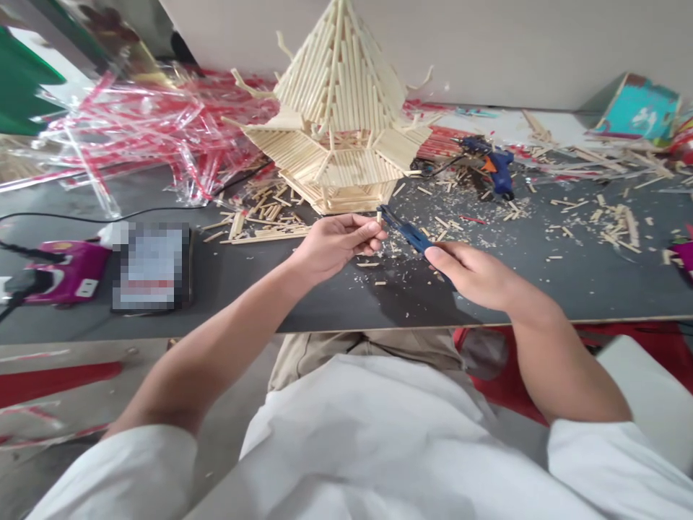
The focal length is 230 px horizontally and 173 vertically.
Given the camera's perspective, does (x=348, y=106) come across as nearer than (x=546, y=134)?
Yes

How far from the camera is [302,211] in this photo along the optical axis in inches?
14.98

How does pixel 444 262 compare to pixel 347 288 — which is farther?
pixel 347 288

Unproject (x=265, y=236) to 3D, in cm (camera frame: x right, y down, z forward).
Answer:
(-11.7, -4.8, 35.8)

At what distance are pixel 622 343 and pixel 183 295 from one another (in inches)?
29.02

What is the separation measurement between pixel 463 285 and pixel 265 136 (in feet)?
1.054

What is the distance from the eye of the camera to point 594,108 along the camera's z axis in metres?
0.456

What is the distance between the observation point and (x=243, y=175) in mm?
395

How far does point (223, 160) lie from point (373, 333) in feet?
1.522

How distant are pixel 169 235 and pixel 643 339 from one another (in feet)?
3.752

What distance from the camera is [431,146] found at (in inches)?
15.59

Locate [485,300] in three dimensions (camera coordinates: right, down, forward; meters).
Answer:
(0.133, 0.051, 0.201)

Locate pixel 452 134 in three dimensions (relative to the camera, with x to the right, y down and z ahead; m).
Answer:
(0.197, -0.303, 0.395)

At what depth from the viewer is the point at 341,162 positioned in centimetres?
27.6

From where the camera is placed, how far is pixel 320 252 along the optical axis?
248mm

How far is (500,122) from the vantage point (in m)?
0.458

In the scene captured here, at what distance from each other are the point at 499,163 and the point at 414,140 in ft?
0.579

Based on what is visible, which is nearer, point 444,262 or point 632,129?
point 444,262

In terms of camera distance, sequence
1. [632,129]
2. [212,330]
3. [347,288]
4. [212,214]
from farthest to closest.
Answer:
[632,129] > [212,214] > [347,288] > [212,330]

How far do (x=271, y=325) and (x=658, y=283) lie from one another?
0.591m

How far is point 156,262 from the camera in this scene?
1.156 ft

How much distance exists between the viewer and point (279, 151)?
0.944ft

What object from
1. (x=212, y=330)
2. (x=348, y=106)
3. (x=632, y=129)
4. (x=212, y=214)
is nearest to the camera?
(x=348, y=106)
